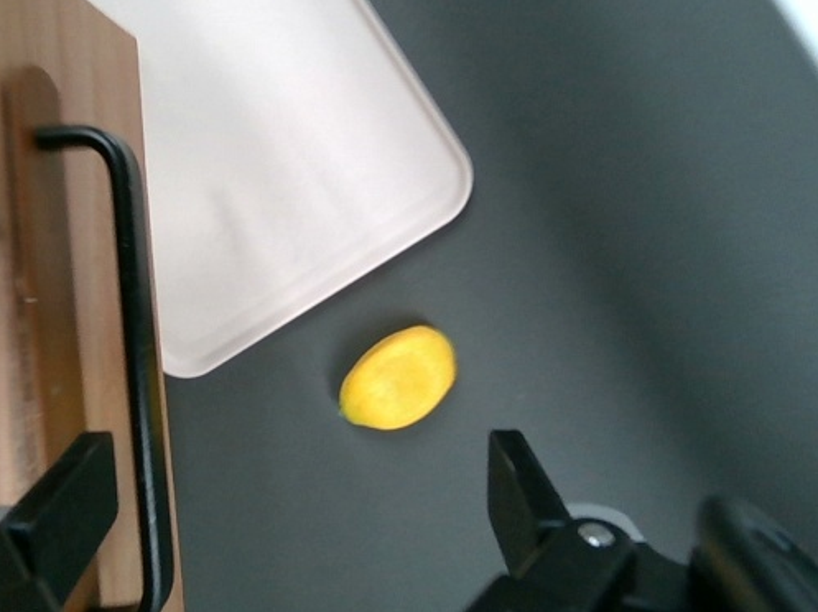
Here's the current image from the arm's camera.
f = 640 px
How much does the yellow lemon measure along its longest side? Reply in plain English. close to 84 millimetres
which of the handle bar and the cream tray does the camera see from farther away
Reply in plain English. The cream tray is further.
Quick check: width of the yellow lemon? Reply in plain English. Approximately 56 millimetres.
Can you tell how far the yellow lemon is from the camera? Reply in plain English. I'd say 413 millimetres.
